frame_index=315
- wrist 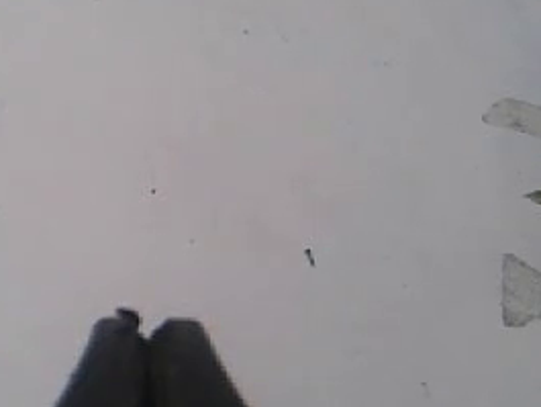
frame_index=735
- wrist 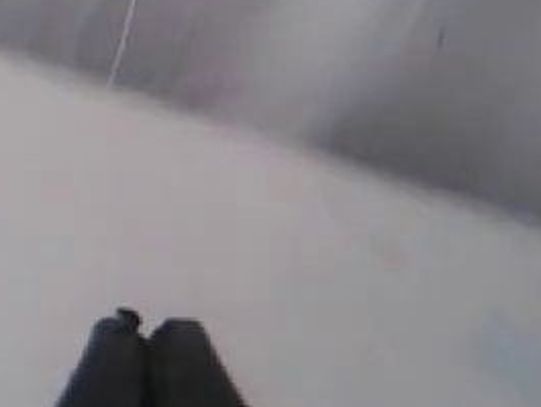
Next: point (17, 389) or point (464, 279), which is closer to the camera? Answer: Point (17, 389), I think.
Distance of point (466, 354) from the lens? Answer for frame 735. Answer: The camera is 25.6 inches from point (466, 354).
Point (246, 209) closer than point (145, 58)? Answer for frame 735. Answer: Yes
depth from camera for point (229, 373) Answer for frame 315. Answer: Roughly 12.0 inches from the viewpoint.
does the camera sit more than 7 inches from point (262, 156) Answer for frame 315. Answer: Yes
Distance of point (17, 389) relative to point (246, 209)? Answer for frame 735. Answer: About 11.0 inches.
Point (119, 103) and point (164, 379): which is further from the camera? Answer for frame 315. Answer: Point (119, 103) sits farther back.
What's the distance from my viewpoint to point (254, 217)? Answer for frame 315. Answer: 14.0 inches from the camera.
